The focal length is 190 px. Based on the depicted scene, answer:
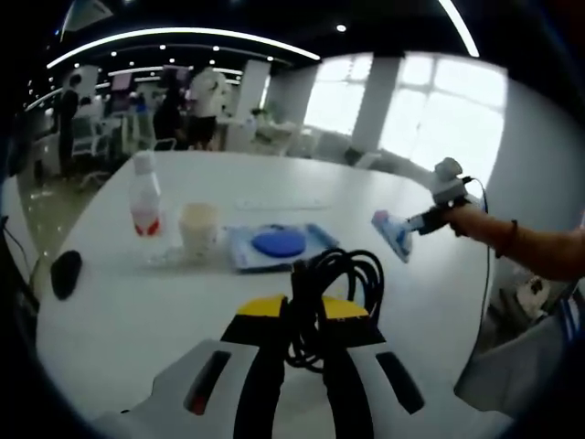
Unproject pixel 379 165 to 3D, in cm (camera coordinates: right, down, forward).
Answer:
(116.7, -72.6, 263.0)

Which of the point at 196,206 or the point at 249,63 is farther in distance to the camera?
the point at 249,63

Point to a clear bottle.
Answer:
(144, 197)

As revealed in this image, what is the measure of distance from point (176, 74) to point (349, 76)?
3074 millimetres

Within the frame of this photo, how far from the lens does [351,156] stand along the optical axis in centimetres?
247.5

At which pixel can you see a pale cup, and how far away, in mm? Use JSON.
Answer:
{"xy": [199, 229], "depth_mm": 247}

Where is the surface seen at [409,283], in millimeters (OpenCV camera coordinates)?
(238, 151, 355)

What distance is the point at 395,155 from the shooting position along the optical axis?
2.418m

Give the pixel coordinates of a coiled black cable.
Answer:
(305,306)

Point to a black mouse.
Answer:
[66, 273]

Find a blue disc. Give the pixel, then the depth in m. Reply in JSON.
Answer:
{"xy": [278, 242], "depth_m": 0.366}

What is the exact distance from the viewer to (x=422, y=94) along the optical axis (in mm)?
1894

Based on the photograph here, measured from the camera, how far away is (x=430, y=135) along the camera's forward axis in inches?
76.87

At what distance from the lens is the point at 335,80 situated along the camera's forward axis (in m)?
3.286

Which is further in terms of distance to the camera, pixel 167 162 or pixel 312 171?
pixel 312 171

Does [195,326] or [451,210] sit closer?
[195,326]

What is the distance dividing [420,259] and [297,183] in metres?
0.505

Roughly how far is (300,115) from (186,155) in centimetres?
420.5

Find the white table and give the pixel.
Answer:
[128, 320]

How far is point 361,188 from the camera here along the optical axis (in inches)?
35.70

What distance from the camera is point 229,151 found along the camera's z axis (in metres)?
2.812

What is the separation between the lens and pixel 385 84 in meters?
2.329

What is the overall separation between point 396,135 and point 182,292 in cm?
294.1
